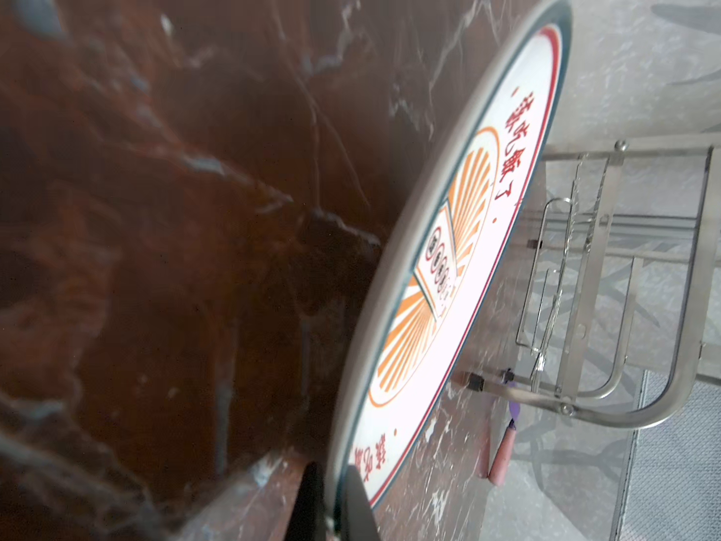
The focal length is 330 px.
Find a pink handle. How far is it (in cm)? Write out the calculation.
Pixel: (504, 454)
Edge pixels: (494, 484), (514, 424)
Span in the image = sqrt((514 - 494)^2 + (484 - 424)^2) = 63 px
Actual span: about 11.0 cm
Distance from the camera = focal length * actual span / span in the image = 330 * 11.0 / 63 = 57.6 cm
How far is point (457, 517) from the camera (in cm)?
41.2
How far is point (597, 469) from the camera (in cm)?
65.5
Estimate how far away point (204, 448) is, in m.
0.080
